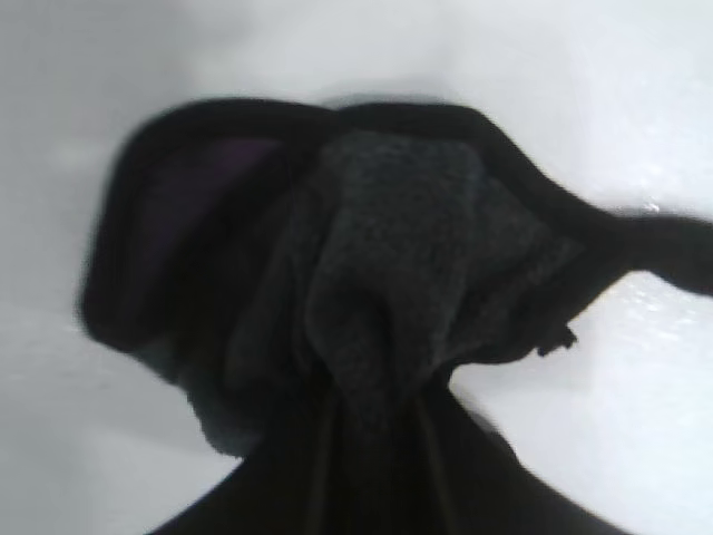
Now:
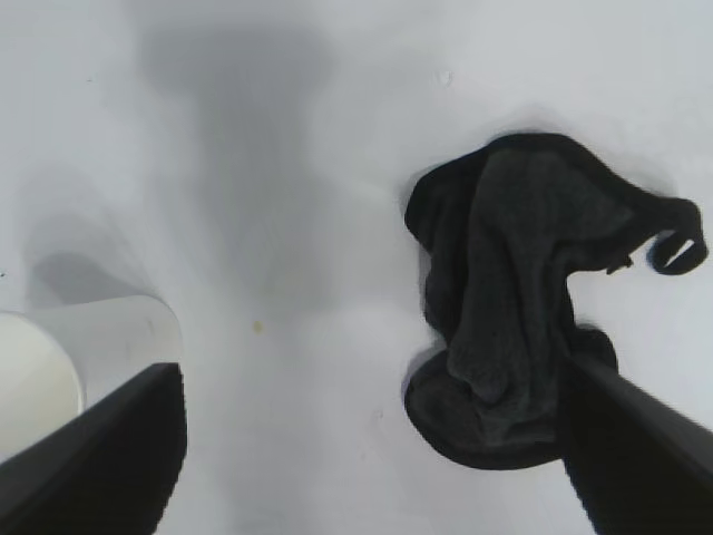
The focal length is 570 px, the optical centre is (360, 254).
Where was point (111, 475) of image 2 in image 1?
on the gripper
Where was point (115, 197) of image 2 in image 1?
out of view
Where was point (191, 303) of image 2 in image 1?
out of view
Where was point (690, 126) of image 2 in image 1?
out of view
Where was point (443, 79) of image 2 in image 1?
out of view
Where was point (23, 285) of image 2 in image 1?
out of view
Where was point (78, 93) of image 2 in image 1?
out of view
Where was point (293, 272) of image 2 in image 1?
out of view
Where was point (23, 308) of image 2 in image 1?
out of view
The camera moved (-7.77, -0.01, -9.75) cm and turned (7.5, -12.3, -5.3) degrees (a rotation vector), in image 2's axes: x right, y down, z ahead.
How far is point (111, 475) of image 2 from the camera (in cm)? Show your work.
Same point in image 1: it moves with the camera, so can't triangulate
Depth by eye ≈ 9.0 cm
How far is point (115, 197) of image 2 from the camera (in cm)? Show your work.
Same point in image 1: out of view, so can't triangulate
Depth by eye ≈ 32.0 cm
